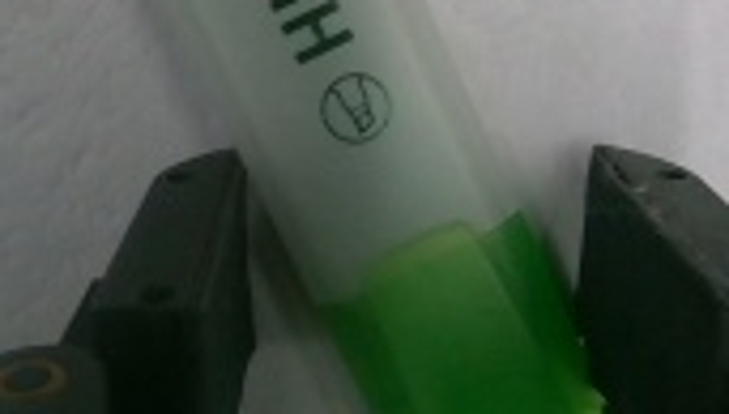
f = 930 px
farther target (the green highlighter at (x=390, y=155), point (x=189, y=322)): The green highlighter at (x=390, y=155)
proximity winner point (x=108, y=309) vs point (x=535, y=96): Point (x=108, y=309)
point (x=189, y=322) / the green highlighter at (x=390, y=155) distance: 0.03 m
point (x=232, y=283) depth estimate: 0.08 m
point (x=57, y=403)/point (x=483, y=23) closer to camera: Point (x=57, y=403)
viewer distance to point (x=19, y=300): 0.11 m
point (x=483, y=23) / point (x=232, y=283) distance: 0.05 m
